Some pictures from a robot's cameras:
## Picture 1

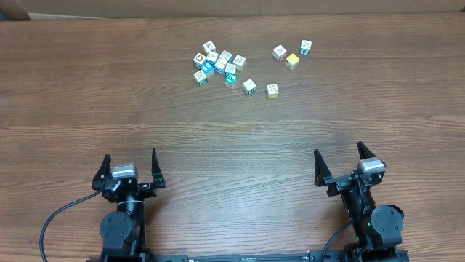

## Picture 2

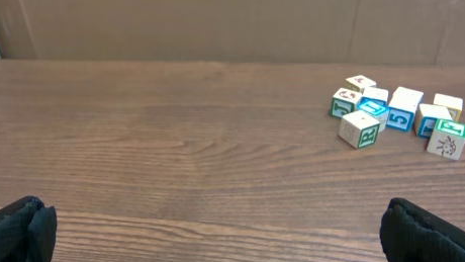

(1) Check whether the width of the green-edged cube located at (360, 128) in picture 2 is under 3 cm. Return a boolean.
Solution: false
